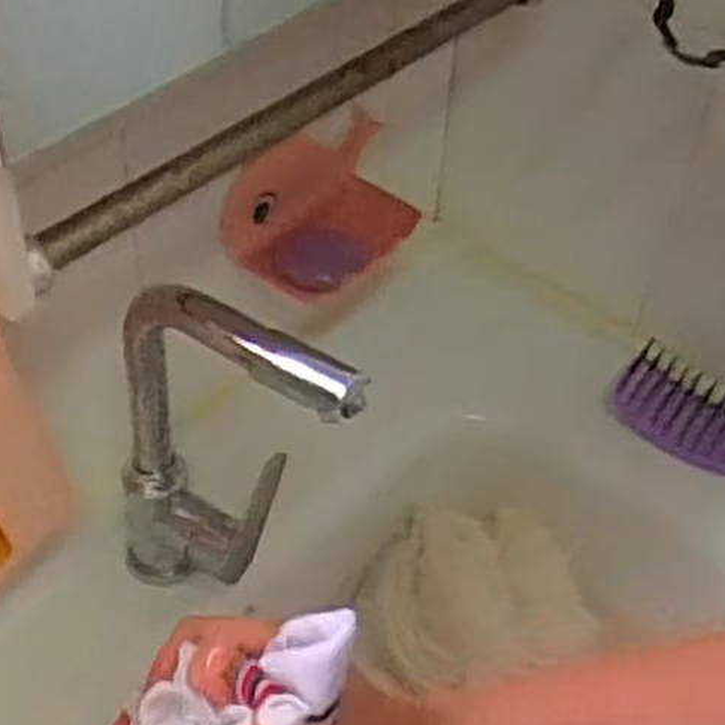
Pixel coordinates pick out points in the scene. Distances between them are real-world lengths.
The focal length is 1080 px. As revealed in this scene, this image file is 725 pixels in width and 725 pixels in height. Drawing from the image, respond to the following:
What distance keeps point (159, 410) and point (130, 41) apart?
90.8cm

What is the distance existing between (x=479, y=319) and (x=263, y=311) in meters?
0.243

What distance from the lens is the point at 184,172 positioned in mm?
552

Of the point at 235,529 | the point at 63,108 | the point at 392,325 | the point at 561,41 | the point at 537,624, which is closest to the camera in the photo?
the point at 235,529

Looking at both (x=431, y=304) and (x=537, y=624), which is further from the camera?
(x=431, y=304)

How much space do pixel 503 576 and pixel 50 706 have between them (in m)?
0.323

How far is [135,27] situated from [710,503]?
952 millimetres

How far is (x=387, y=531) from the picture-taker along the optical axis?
2.749 ft

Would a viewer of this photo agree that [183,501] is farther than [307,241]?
No

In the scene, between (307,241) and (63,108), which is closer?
(307,241)

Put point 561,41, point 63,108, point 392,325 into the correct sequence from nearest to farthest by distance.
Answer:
1. point 561,41
2. point 392,325
3. point 63,108

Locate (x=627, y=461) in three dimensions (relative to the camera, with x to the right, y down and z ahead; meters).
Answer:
(0.202, 0.076, 0.825)

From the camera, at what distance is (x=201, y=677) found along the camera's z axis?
450mm

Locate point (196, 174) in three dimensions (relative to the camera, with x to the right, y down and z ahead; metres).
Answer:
(-0.084, -0.095, 0.558)

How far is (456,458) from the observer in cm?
84.6

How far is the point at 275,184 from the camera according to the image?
29.24 inches

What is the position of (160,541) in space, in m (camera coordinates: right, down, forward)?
(-0.131, 0.116, 0.692)

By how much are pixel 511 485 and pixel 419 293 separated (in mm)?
208

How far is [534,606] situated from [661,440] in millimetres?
171

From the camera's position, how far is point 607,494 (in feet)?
2.682

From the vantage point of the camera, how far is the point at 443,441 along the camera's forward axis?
85.1cm

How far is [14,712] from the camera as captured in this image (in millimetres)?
656

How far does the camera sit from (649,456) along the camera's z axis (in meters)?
0.821
